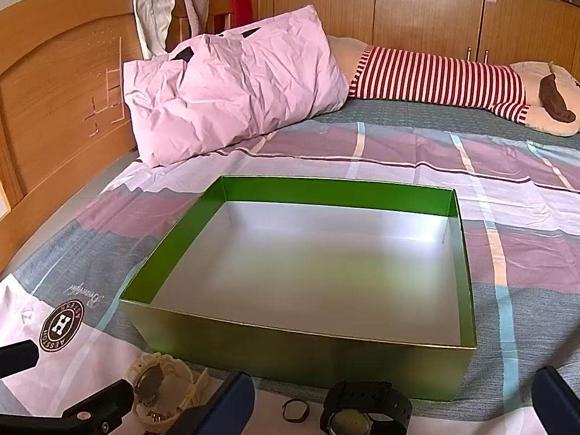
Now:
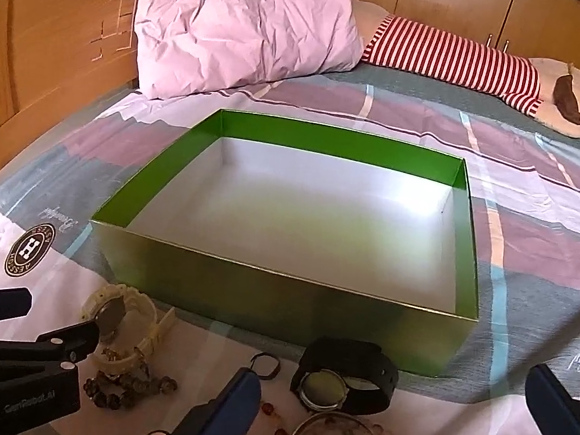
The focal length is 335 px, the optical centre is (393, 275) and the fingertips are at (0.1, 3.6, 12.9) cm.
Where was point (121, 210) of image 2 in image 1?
[145, 286]
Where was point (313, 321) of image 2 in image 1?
[334, 367]
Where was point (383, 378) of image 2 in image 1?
[397, 410]
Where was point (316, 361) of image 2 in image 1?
[337, 403]
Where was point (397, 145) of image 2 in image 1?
[391, 187]
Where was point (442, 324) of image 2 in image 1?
[444, 355]
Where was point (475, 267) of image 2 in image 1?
[471, 297]
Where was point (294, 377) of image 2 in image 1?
[321, 418]
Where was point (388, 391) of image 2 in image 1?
[403, 421]
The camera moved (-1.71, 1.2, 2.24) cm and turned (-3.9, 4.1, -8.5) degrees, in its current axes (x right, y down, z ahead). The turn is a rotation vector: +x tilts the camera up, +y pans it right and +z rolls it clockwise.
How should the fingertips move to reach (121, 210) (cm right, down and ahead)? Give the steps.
Match in image 1: (145, 286)
Lens distortion: too large to triangulate
Estimated depth ≈ 19.3 cm
Right of the camera ≈ -21.3 cm
Down from the camera ≈ -5.1 cm
Offset = (right, down, depth) − fingertips = (-21.3, -5.1, 19.3) − (0.1, 3.6, 12.9) = (-21.4, -8.7, 6.4) cm
Between the fingers? no
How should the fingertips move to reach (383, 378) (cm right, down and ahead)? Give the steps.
Match in image 1: (397, 410)
Lens distortion: small
Corrected for the turn = (397, 410) rotated by (3.9, -4.1, 8.5) degrees = (355, 382)
Parallax in x = 355 − 383 = -28 px
Pixels from centre = 355 − 393 = -38 px
Depth = (focal length × move right − pixels from centre × move ahead) / parallax = (335 × (-1.71) − (-38) × 2.24) / (-28) = (-572.85 − (-85.12)) / (-28) = -487.73 / (-28) = 17.4 cm
Right of the camera ≈ -0.5 cm
Down from the camera ≈ 5.5 cm
Offset = (right, down, depth) − fingertips = (-0.5, 5.5, 17.4) − (0.1, 3.6, 12.9) = (-0.6, 1.9, 4.5) cm
Between the fingers? no
